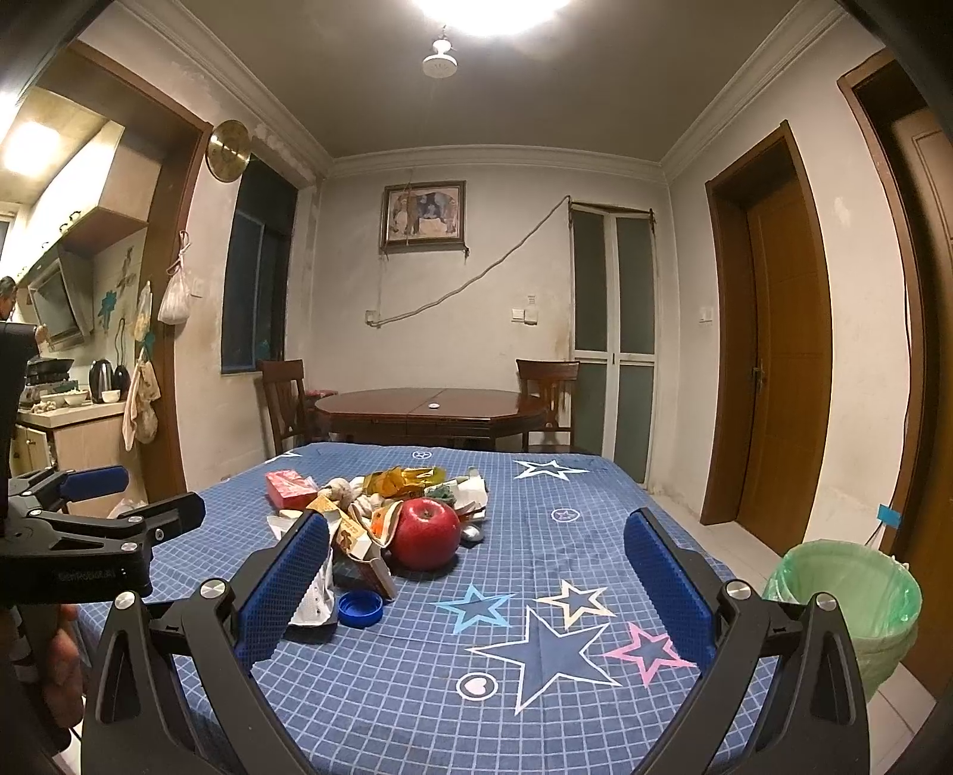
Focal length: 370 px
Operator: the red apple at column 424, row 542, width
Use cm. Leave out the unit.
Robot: 6.2
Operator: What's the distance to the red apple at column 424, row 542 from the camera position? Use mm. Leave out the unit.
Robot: 321
